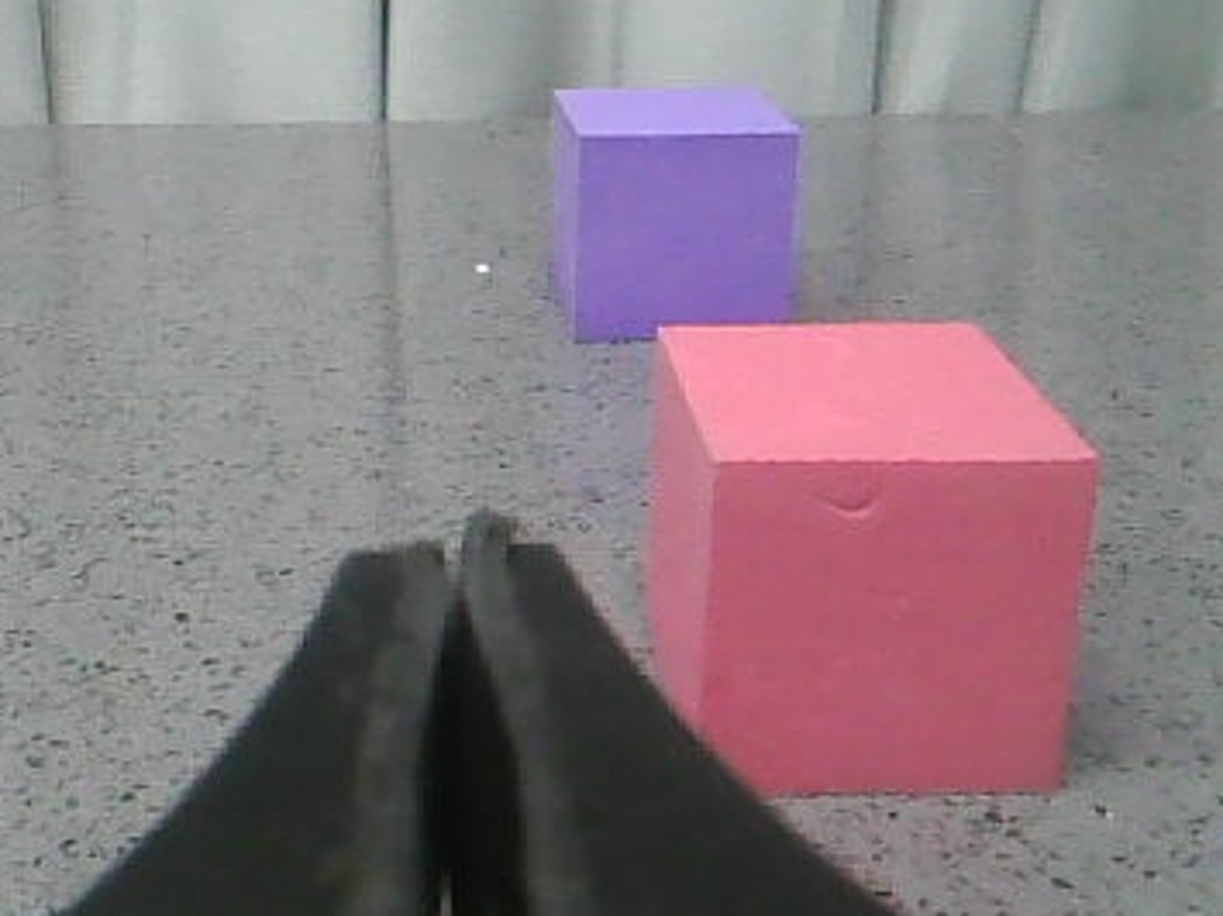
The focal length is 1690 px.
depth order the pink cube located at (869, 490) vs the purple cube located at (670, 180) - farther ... purple cube
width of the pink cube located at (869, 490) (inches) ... 3.1
